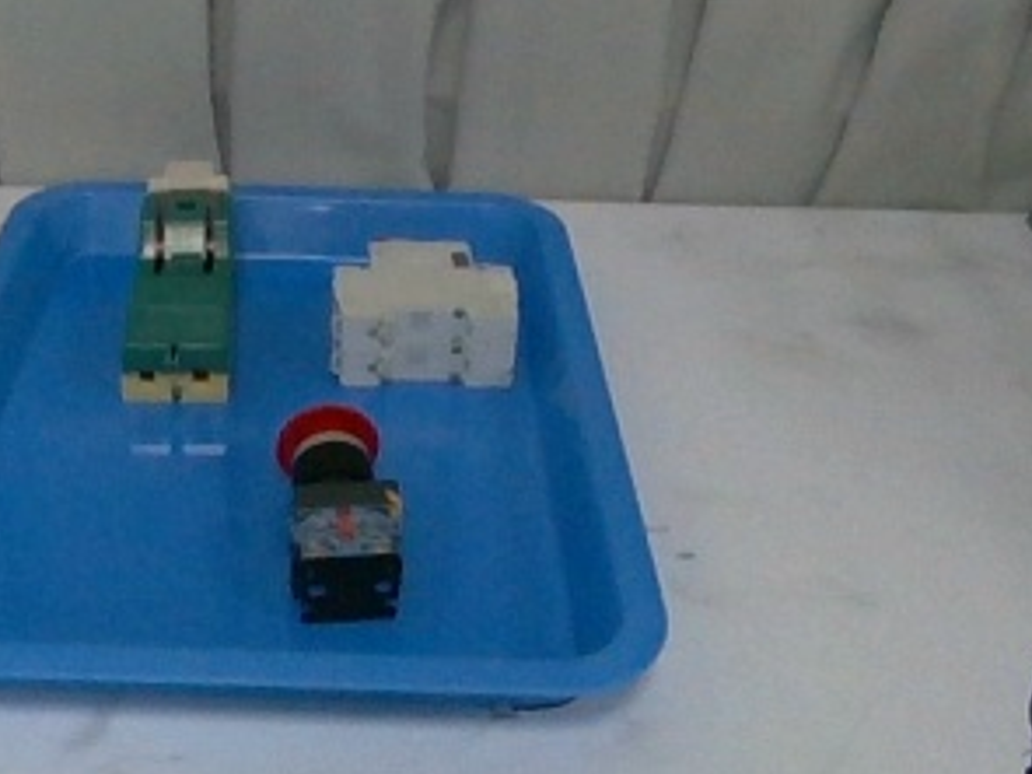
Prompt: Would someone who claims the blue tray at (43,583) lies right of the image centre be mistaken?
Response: yes

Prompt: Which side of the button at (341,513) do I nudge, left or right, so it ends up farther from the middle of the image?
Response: right

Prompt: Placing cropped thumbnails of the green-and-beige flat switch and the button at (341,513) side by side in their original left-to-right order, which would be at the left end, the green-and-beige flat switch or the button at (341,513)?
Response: the green-and-beige flat switch

